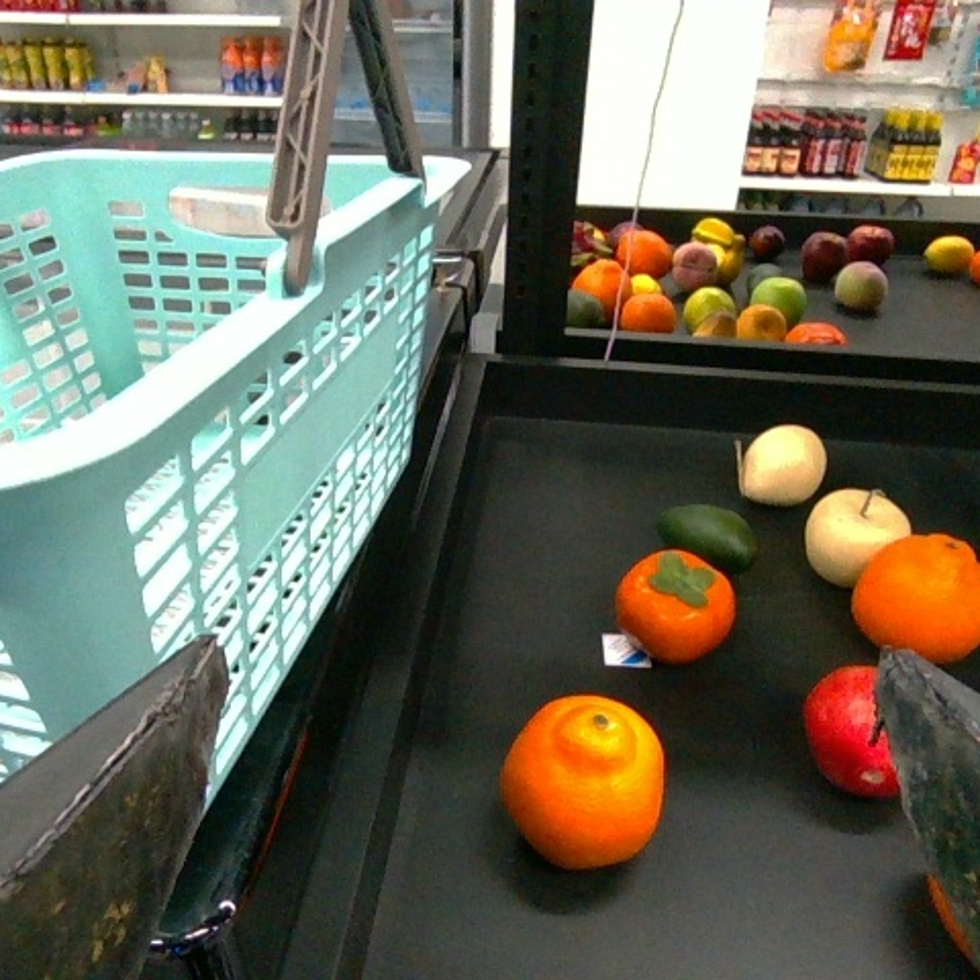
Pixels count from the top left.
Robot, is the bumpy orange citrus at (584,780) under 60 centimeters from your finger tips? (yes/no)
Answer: yes
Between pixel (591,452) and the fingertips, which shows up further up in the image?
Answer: pixel (591,452)
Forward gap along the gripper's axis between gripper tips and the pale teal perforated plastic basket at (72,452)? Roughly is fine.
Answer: around 9 centimeters
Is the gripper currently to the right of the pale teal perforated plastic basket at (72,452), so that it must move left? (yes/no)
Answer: yes
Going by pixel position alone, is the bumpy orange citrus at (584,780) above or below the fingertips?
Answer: below
